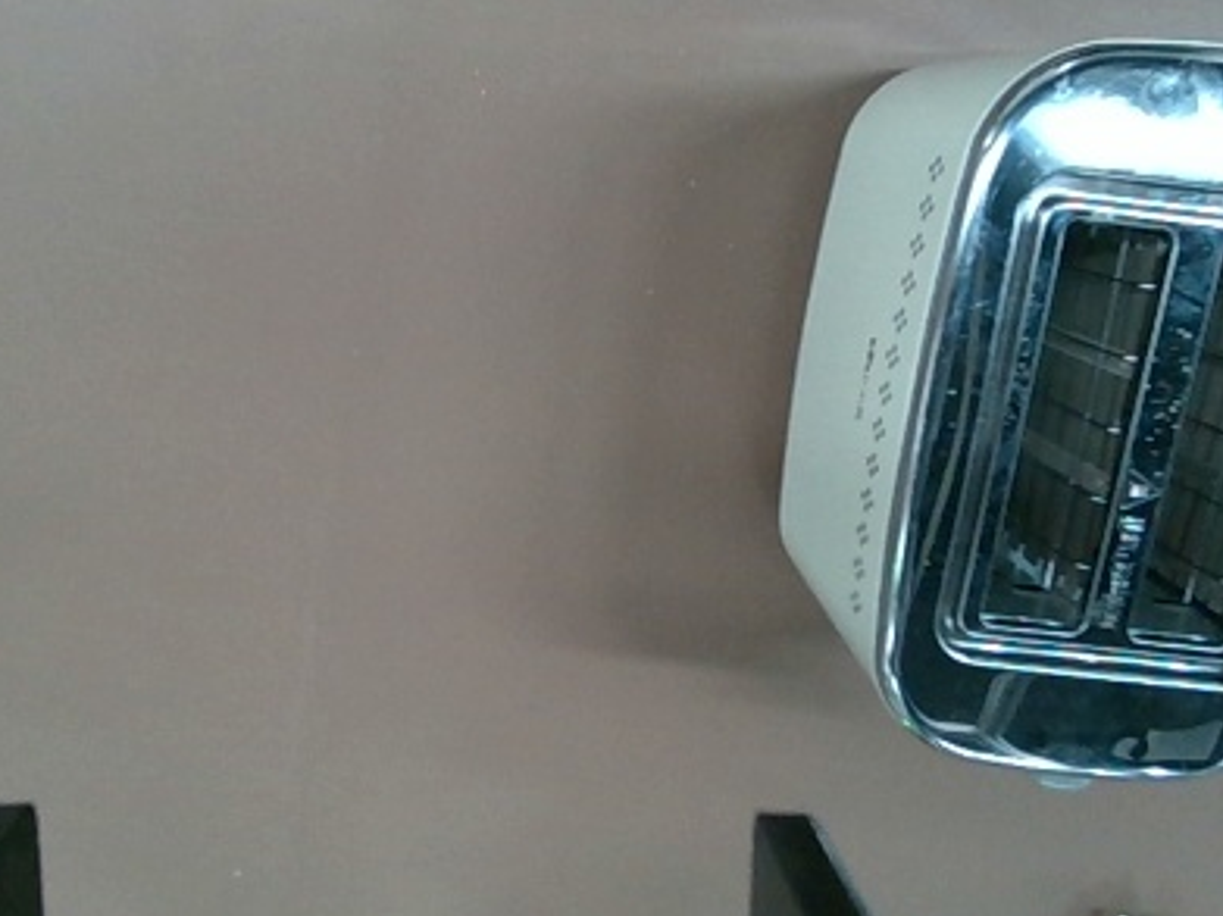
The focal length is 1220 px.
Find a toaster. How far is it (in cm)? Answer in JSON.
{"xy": [1121, 270], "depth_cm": 41.2}
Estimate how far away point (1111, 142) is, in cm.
37.5
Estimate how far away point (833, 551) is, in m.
0.479
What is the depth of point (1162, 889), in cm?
63.0
